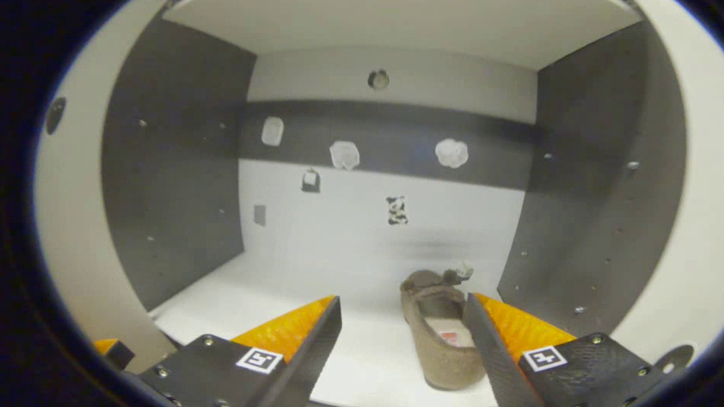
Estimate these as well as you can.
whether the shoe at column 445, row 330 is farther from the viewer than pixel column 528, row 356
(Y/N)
Y
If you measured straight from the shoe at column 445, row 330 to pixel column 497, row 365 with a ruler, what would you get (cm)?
approx. 25.5 centimetres
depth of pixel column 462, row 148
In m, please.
approx. 0.339 metres
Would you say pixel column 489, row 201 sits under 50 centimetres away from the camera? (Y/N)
Y
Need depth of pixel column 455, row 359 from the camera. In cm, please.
approx. 15.5 centimetres
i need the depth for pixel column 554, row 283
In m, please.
approx. 0.203 metres
